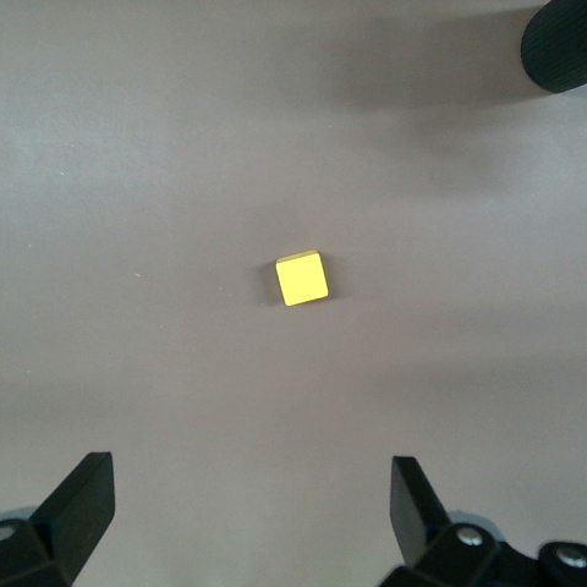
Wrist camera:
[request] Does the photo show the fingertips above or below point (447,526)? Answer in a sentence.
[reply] The fingertips appear above point (447,526) in the photo.
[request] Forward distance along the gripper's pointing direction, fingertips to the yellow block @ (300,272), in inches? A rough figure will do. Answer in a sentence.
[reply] The fingertips would come level with the yellow block @ (300,272) after a forward move of 14 in.
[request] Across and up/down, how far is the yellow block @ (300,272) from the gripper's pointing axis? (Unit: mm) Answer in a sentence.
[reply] The in-plane displacement from the gripper axis to the yellow block @ (300,272) amounts to 28 mm to the right and 43 mm up.
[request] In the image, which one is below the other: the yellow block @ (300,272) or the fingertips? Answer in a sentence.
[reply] The fingertips appear below the yellow block @ (300,272) in the image.
